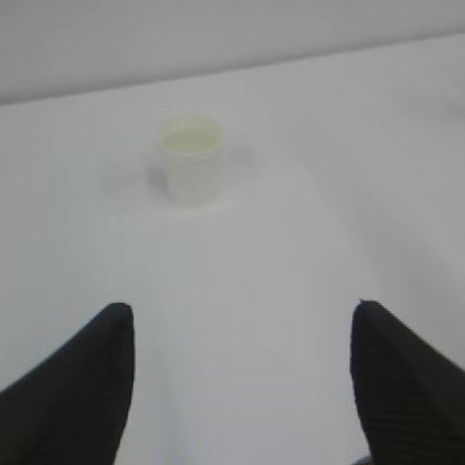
from the fingertips, is the paper cup near (191,159) under 50 centimetres away Yes
